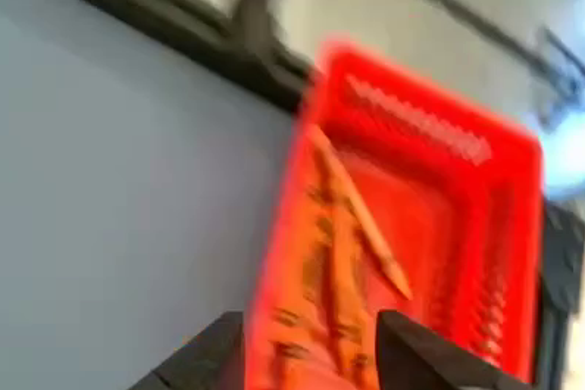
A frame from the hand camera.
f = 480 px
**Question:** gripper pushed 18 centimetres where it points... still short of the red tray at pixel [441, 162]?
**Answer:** No.

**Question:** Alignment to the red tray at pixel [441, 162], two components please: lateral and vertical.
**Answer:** Translate 7.7 centimetres to the right and 1.5 centimetres up.

